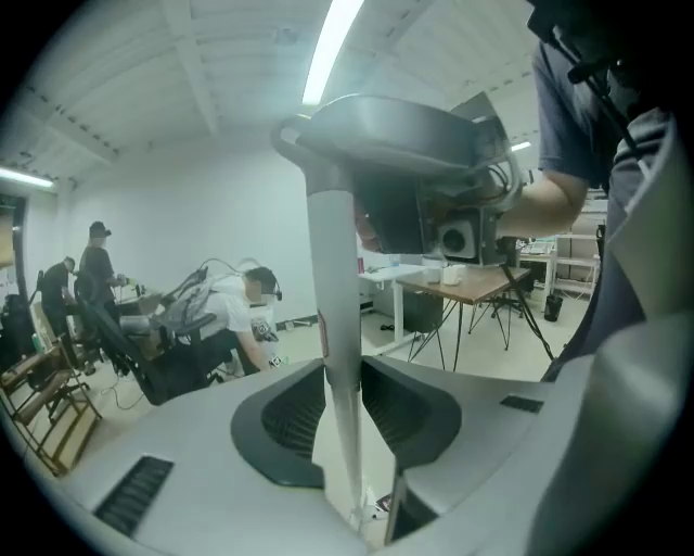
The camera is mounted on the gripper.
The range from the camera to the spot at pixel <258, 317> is 1.54 metres.
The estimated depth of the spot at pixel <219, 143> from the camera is 1.53 metres.
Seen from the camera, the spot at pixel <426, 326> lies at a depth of 1.60 metres.
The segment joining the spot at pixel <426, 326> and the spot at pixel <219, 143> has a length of 3.43 metres.
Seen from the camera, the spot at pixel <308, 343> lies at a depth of 1.72 metres.
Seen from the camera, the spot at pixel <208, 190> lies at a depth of 1.58 metres.
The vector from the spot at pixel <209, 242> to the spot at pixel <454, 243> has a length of 2.31 metres.
